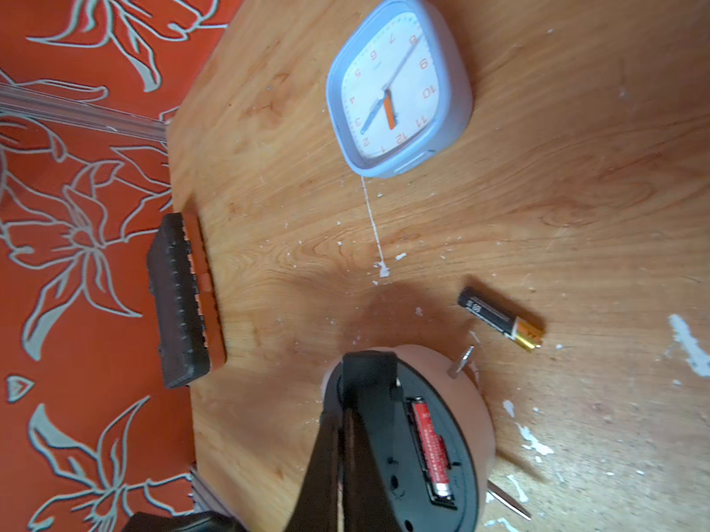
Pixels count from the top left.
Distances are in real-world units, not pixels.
[INFO] the spot at (293,156) to the spot at (37,373) dist: 60 centimeters
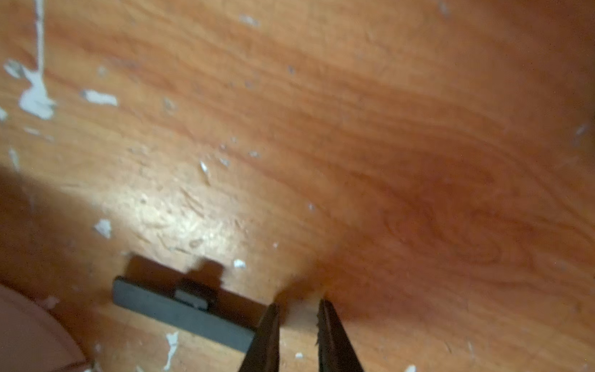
[INFO] the spot at (323,51) to the spot at (163,93) dist: 5 centimeters
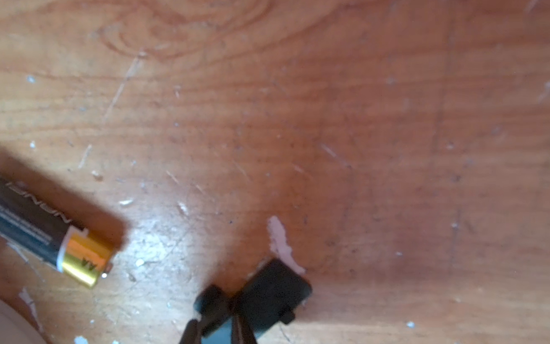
[INFO] the spot at (244,158) to the spot at (501,298) dist: 9 centimeters
